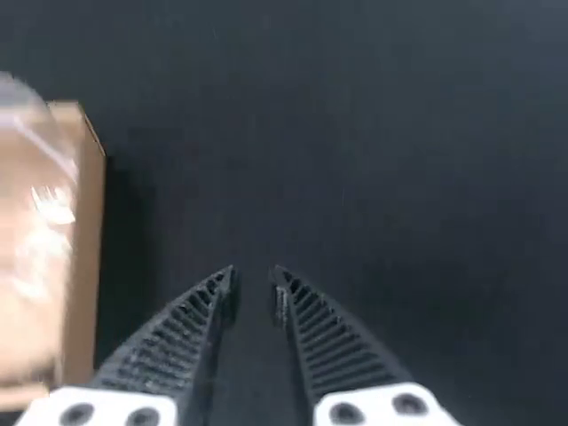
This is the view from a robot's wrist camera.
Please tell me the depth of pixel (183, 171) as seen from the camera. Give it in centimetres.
26.5 centimetres
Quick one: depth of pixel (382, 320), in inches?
9.6 inches
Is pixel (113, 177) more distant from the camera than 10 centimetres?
yes
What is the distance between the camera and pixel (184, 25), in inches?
12.1 inches
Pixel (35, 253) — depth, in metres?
0.231 metres
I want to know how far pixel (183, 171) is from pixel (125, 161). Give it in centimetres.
3.8 centimetres
